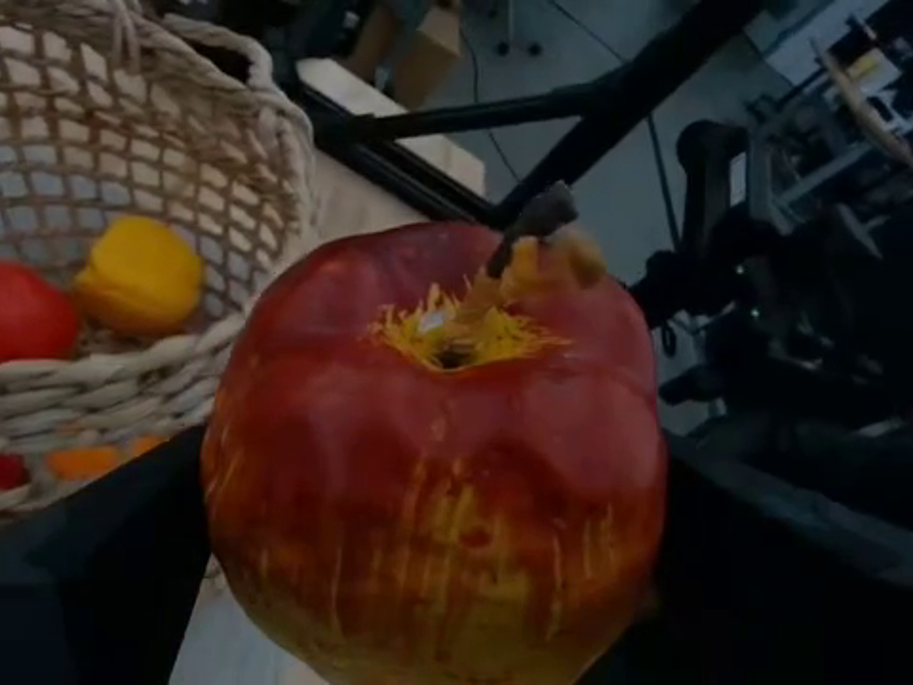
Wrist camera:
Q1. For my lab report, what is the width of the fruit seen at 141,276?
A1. 7.7 cm

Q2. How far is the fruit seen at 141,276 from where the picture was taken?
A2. 40.8 cm

